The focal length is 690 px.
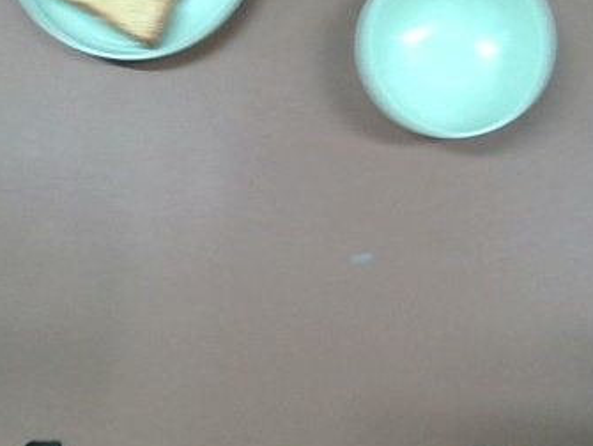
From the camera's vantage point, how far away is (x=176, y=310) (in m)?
0.549

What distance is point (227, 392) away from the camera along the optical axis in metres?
0.546

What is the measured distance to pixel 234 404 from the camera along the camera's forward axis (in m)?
0.545

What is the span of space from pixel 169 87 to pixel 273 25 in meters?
0.097

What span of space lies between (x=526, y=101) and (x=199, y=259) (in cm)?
27.4

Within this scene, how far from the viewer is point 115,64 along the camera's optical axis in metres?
0.555

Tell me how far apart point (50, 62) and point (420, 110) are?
0.299 m

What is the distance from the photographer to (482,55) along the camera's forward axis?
1.704 feet

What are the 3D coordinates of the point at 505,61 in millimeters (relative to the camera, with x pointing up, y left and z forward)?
(122, -157, 511)

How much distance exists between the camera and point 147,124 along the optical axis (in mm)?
553

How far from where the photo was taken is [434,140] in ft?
1.761

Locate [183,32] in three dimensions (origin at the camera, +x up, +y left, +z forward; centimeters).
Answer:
(15.0, 8.9, 54.2)

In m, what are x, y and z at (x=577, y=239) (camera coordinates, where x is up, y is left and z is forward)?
(-0.013, -0.219, 0.528)

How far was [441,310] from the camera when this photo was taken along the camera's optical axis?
53.5 centimetres

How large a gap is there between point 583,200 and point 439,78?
147 millimetres

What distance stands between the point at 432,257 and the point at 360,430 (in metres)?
0.148

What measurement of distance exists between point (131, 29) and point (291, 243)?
0.207m

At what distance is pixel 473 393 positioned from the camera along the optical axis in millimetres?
532
